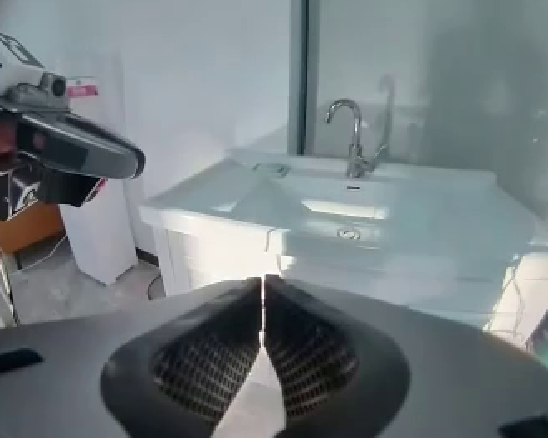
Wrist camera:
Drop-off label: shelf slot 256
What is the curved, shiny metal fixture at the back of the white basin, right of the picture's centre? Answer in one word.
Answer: Faucet
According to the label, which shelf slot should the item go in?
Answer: The item should go in shelf slot 256.
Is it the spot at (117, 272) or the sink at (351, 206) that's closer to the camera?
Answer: The sink at (351, 206).
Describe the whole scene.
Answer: A white washbasin unit with a shiny metal tap stands against pale walls, partly lit by bright light. Part of a robot arm reaches in from the left, near a tall white object standing on a grey floor. Dark gripper fingers with a textured inner surface fill the bottom of the view.
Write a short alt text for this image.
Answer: A gripper's view of a white sink unit in bright light, with part of a robot arm at the left.
